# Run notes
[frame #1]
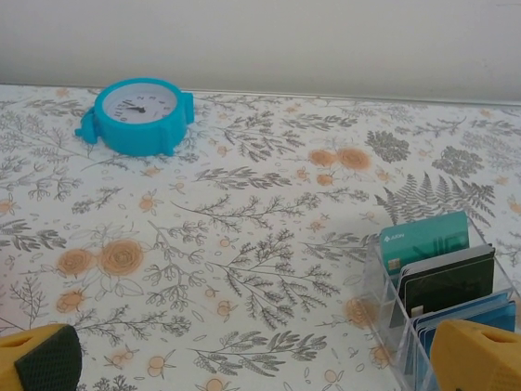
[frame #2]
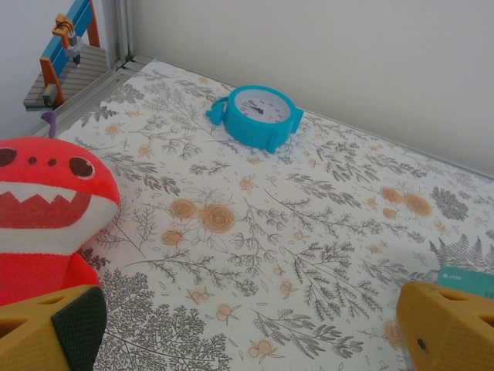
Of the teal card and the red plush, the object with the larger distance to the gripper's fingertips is the teal card.
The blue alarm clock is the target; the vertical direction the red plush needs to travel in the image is up.
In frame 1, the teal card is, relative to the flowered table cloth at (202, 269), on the right.
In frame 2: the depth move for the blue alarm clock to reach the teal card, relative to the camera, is closer
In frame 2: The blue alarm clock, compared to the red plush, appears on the right side in the image.
